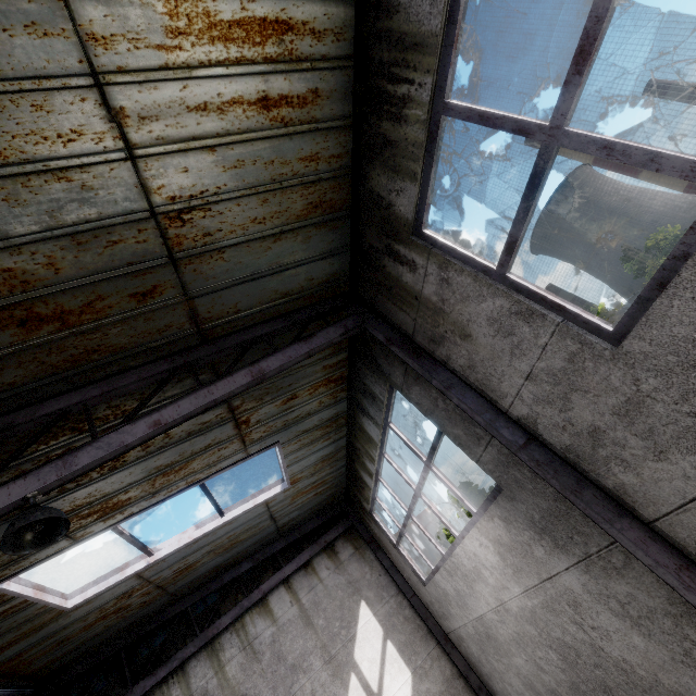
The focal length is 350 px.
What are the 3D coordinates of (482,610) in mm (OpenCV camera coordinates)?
(2391, 4676, 6195)

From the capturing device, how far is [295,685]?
7875 millimetres

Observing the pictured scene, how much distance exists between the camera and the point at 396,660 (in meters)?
8.20

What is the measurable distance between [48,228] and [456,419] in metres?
4.51

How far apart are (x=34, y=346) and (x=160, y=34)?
2902 millimetres

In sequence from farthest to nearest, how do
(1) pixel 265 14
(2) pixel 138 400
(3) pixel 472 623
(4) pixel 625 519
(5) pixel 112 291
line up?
(3) pixel 472 623
(2) pixel 138 400
(5) pixel 112 291
(4) pixel 625 519
(1) pixel 265 14

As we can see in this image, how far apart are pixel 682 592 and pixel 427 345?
9.51 feet

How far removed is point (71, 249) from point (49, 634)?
795 cm

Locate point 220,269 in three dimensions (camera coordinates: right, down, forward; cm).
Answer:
(-141, -87, 385)

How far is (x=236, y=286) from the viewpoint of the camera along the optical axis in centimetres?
409

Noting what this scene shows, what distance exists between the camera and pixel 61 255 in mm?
2992

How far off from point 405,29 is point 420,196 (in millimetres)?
1240

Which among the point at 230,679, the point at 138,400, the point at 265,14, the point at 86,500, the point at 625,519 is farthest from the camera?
the point at 230,679

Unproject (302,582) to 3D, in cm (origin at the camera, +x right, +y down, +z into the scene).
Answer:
(-120, 623, 926)

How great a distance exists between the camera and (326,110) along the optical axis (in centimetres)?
341

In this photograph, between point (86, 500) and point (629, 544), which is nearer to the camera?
point (629, 544)

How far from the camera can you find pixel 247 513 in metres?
7.84

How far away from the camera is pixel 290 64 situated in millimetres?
3018

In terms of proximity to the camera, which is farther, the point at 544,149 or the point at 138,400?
the point at 138,400

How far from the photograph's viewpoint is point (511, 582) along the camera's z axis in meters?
4.99

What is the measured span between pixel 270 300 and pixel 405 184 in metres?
2.14

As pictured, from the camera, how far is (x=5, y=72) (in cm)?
223

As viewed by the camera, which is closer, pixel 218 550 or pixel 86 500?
pixel 86 500
